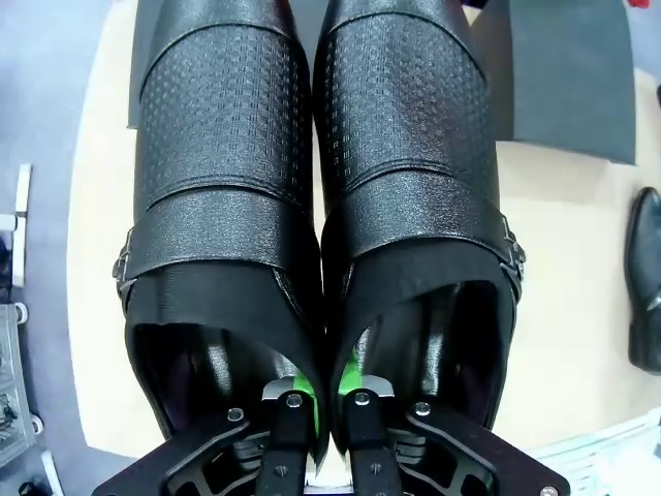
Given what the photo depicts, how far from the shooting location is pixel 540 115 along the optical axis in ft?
1.125

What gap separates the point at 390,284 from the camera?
0.346 feet

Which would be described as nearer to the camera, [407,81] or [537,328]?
[407,81]

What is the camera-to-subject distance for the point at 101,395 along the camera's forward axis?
366mm

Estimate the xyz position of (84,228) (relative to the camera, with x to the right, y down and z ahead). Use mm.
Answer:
(-284, -29, 368)

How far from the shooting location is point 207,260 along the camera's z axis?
0.101 metres

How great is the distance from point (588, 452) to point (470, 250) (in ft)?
2.525

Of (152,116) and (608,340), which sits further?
(608,340)

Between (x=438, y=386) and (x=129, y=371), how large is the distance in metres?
0.366

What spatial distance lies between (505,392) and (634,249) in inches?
10.92

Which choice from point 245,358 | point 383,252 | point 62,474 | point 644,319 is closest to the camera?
point 383,252

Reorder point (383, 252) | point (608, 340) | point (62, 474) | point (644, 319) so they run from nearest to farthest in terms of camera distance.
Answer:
point (383, 252) < point (644, 319) < point (608, 340) < point (62, 474)

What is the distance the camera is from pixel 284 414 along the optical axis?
99mm

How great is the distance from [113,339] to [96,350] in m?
0.029

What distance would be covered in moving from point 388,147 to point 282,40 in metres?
0.063

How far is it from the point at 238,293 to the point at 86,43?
182.0 centimetres

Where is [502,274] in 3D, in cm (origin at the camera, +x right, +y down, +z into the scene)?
(5.4, 0.7, 11.0)

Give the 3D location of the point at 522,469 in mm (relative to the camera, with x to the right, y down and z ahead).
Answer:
(49, 55, 76)

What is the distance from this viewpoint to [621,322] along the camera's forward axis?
42.1 cm

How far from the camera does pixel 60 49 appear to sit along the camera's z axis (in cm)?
121.6

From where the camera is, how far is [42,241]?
121.3cm

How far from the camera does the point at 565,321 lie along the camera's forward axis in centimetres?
41.3

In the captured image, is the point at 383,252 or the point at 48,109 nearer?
the point at 383,252
